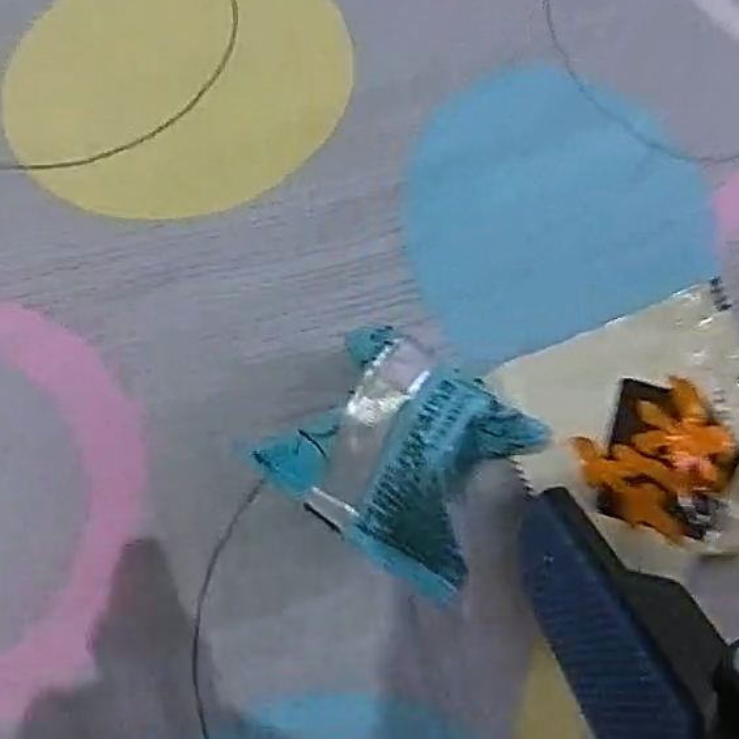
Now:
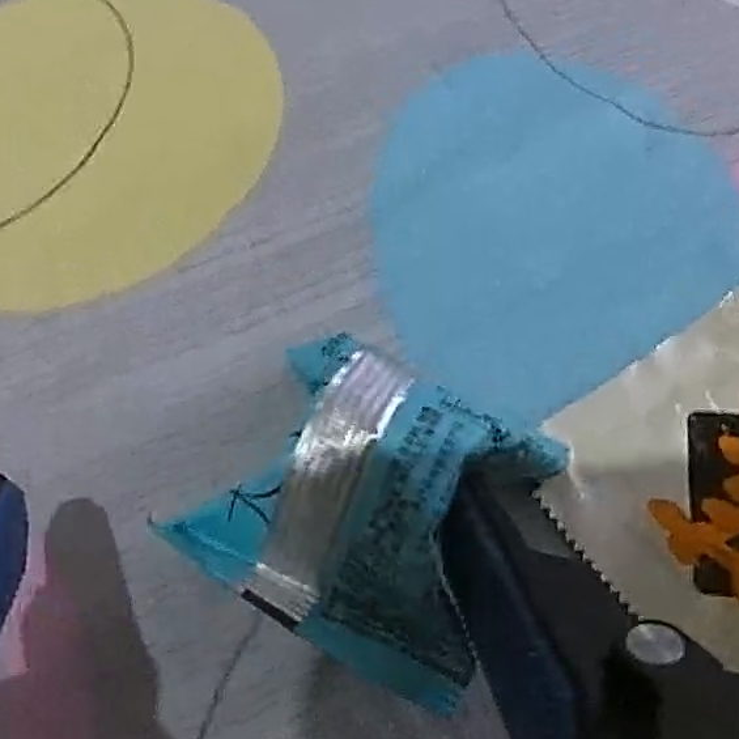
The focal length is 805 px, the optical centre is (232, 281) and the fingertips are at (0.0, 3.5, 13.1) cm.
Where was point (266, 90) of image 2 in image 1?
[339, 69]
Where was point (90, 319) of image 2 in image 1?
[186, 232]
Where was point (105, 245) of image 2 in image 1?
[202, 177]
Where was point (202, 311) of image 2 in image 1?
[271, 239]
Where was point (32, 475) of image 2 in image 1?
[133, 348]
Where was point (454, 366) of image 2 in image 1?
[454, 316]
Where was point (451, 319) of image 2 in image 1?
[458, 283]
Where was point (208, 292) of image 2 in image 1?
[277, 226]
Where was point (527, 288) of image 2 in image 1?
[518, 262]
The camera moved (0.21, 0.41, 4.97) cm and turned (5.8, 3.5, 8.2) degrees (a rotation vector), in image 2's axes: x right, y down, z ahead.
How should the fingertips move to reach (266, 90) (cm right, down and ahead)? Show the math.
Match in image 1: (339, 69)
Lens distortion: too large to triangulate
Estimated depth ≈ 19.1 cm
Right of the camera = (x − centre x) × depth ÷ focal length = (266 − 232) × 19.1 ÷ 805 = 0.8 cm
Down from the camera = (y − centre y) × depth ÷ focal length = (90 − 281) × 19.1 ÷ 805 = -4.5 cm
Offset = (right, down, depth) − fingertips = (0.8, -4.5, 19.1) − (0.0, 3.5, 13.1) = (0.8, -8.0, 6.0) cm
Would the fingertips close on that exact spot? no
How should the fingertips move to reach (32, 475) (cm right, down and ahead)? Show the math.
Match in image 1: (133, 348)
Lens distortion: too large to triangulate
Estimated depth ≈ 13.7 cm
Right of the camera ≈ -3.6 cm
Down from the camera ≈ 3.4 cm
Offset = (right, down, depth) − fingertips = (-3.6, 3.4, 13.7) − (0.0, 3.5, 13.1) = (-3.6, -0.1, 0.6) cm
Would the fingertips close on that exact spot? maybe
